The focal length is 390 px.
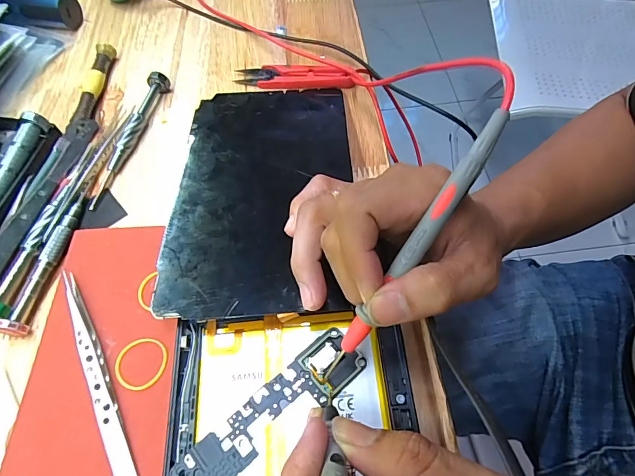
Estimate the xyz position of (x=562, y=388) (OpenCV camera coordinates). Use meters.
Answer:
(0.217, 0.133, 0.334)

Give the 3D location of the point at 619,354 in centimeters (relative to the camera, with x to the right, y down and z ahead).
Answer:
(26.9, 10.4, 33.4)

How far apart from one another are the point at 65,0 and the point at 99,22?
1.26 inches

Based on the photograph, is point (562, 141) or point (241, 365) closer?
point (241, 365)

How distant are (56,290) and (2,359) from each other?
46mm

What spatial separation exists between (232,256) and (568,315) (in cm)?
31.2

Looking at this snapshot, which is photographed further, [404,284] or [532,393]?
[532,393]

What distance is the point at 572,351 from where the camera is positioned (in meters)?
0.34

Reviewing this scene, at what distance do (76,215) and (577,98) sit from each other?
840 millimetres

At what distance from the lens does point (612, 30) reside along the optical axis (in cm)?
83.5

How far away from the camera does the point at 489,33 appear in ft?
5.30

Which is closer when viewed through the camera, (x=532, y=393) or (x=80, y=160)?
(x=80, y=160)

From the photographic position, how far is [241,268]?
22.8 cm

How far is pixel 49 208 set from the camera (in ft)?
0.89

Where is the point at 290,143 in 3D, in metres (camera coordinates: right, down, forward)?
(-0.020, -0.071, 0.293)

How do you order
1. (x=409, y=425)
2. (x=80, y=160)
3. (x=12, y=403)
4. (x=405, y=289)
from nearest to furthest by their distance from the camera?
(x=405, y=289)
(x=409, y=425)
(x=12, y=403)
(x=80, y=160)

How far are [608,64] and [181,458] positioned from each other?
1.01 meters

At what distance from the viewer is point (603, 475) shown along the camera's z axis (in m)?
0.31

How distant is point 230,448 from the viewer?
0.19 metres

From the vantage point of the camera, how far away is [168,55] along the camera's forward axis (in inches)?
14.57

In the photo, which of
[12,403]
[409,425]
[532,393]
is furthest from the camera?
[532,393]

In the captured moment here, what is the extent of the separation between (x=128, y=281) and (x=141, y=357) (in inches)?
1.98

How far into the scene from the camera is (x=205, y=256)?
0.765 ft
